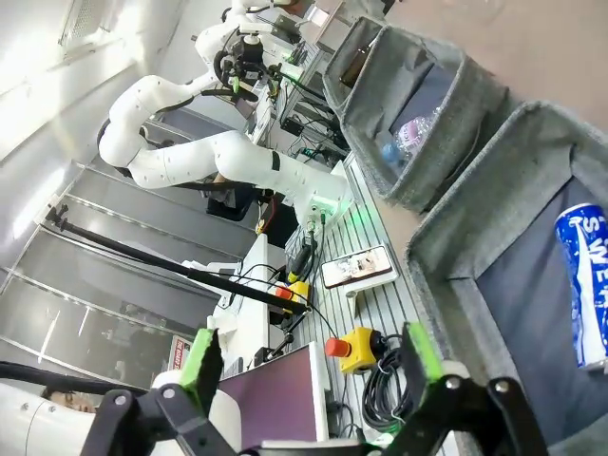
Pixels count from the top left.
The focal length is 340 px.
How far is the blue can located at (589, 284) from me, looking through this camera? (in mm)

I'd say 188 millimeters.

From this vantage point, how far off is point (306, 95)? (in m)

I'd say 2.125 meters.

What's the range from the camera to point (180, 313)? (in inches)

Looks like 123.3 inches.

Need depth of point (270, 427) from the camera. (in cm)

About 71.5 centimeters.

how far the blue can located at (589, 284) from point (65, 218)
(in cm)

The distance is about 79.0 centimeters.

